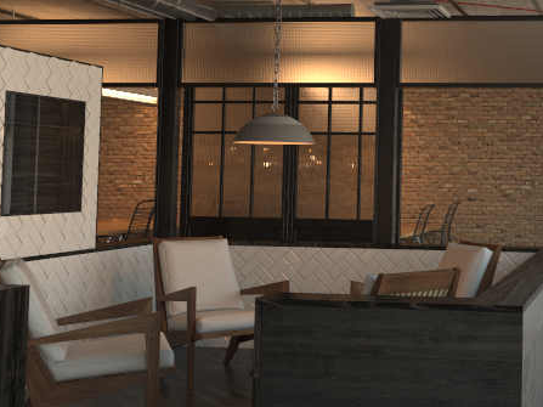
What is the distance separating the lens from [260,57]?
9004mm

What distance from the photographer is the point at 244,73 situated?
9.05 m

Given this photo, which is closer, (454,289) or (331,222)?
(454,289)

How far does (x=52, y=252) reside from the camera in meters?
7.13

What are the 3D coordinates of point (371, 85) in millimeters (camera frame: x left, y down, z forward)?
(-846, -1002, 8628)

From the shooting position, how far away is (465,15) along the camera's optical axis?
335 inches

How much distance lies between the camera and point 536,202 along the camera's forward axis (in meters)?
12.8

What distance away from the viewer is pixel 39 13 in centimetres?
1189

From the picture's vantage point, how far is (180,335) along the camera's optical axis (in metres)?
6.96

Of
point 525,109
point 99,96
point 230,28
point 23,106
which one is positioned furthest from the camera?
point 525,109

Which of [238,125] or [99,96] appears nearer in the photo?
[99,96]

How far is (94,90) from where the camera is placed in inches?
295

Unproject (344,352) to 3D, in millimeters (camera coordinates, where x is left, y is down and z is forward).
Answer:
(-324, 634, 4404)

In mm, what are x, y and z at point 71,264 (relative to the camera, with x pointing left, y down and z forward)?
(1294, 393, 7345)

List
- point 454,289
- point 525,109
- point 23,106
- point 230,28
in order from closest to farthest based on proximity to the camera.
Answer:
point 454,289
point 23,106
point 230,28
point 525,109

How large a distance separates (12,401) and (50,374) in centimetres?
46

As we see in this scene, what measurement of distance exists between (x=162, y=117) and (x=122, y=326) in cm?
401

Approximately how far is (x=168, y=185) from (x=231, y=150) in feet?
3.67

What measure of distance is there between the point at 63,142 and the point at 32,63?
63 centimetres

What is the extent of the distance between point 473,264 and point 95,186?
108 inches

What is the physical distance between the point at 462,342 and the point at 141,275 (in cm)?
442

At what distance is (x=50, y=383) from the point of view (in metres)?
5.55

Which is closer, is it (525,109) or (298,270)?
(298,270)
